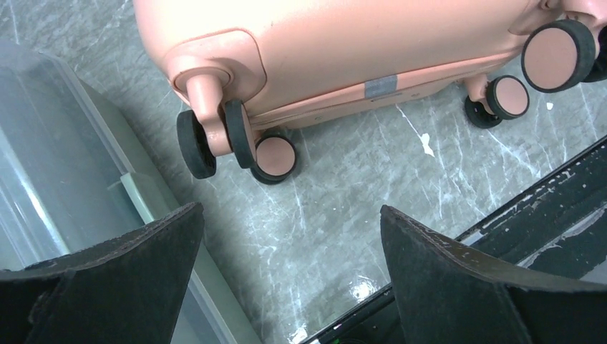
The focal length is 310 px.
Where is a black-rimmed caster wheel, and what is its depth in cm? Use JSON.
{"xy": [201, 160], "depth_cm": 22.2}
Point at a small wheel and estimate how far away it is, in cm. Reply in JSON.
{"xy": [559, 49], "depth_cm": 23.2}
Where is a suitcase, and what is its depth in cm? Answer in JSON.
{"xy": [270, 64], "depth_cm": 22.0}
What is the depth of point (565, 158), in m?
0.406
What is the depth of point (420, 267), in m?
0.099
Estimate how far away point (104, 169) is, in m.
0.302
